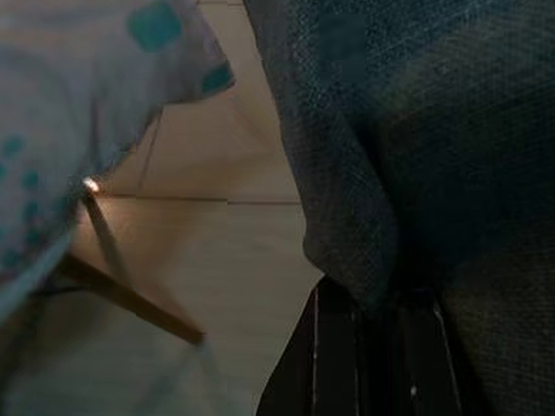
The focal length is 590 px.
In this image, the depth of point 457,318 is roughly 0.083 meters.
From the viewpoint of this photo, the grey cloth at 548,163 is 0.070 meters away.
Between point 115,329 and point 401,192, the one that lies farther from the camera is point 115,329.
As the crow flies, point 401,192 to the grey cloth at 548,163 is 0.022 meters.
Relative to the camera, point 37,42 sits at a depth of 0.459 meters.
The picture puts point 92,46 at a depth of 0.461 meters.
Measured from the camera, point 444,145 is 0.080 meters away.
The scene depth at point 432,276 is 0.088 meters.
